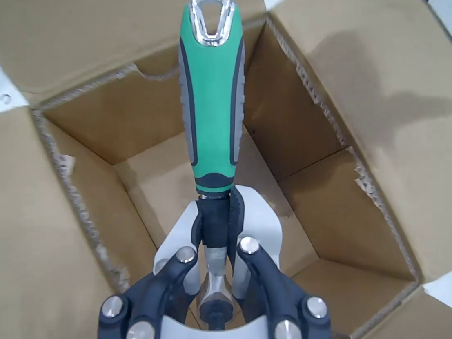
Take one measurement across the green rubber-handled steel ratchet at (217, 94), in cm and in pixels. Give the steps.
Physical span ≈ 2.8 cm
Endpoints: (181, 94), (243, 94)
Apparent span = 243 − 181 = 62 px
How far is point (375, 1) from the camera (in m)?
0.16
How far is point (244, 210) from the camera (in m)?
0.10
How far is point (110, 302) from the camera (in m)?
0.07
